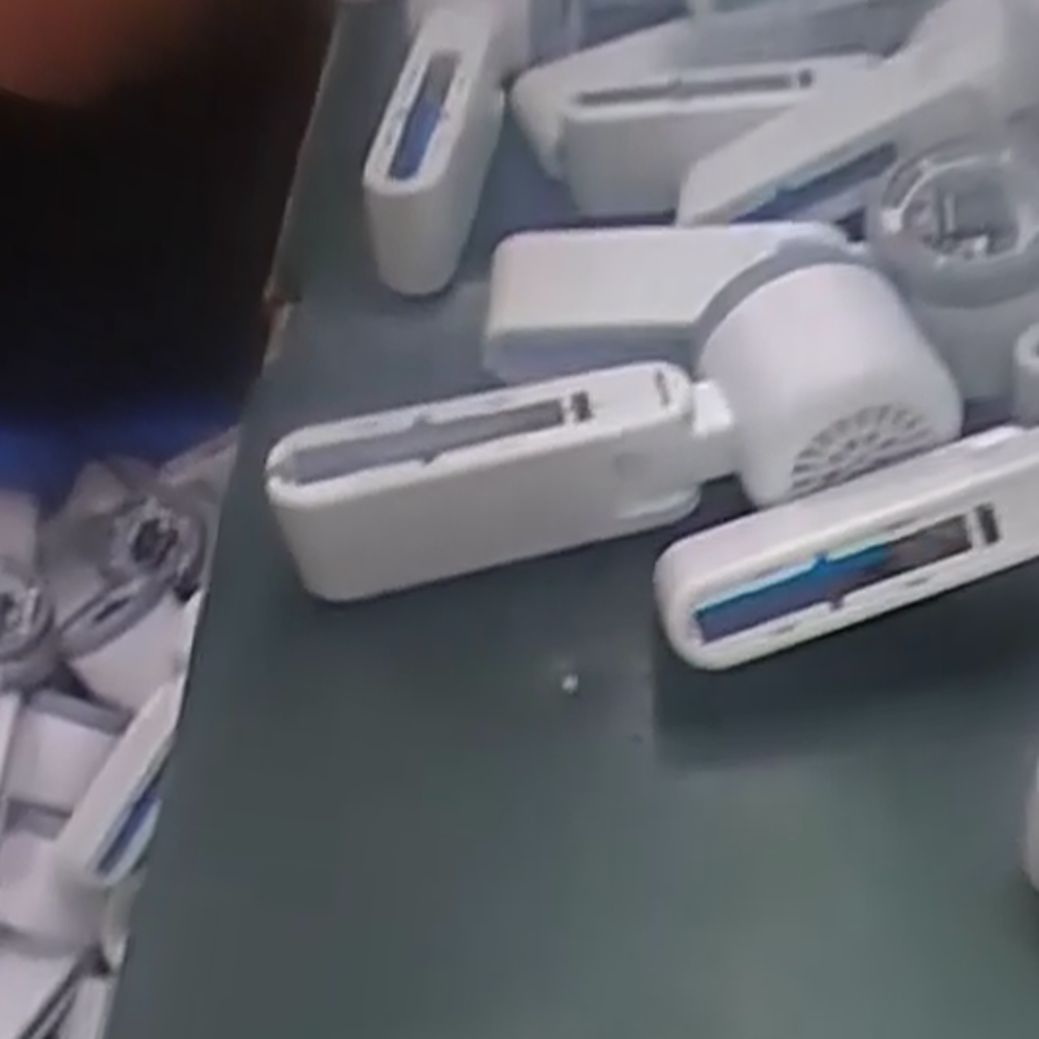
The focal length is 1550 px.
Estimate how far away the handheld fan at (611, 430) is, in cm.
39.6
